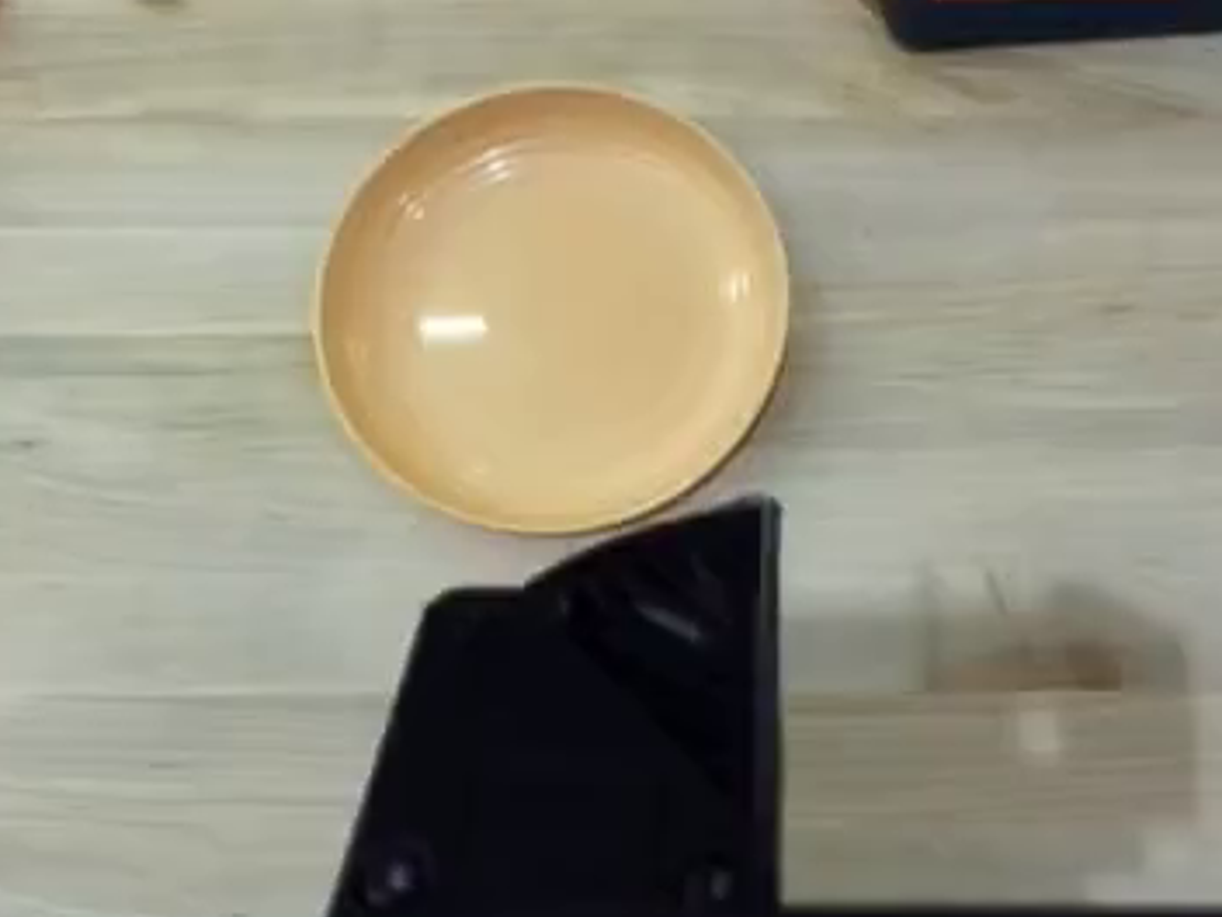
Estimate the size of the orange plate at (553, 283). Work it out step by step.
Physical size ≈ 17.3 cm
Edges: (342, 226), (764, 395)
Size in the image = sqrt((764 - 342)^2 + (395 - 226)^2) = 455 px
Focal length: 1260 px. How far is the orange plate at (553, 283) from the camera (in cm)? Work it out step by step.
Distance from the camera = focal length * physical size / size in the image = 1260 * 17.3 / 455 = 47.9 cm
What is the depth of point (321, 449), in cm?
48.2
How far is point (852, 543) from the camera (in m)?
0.473
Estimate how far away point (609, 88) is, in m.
0.488
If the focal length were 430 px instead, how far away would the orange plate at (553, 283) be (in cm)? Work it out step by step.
Distance from the camera = focal length * physical size / size in the image = 430 * 17.3 / 455 = 16.3 cm
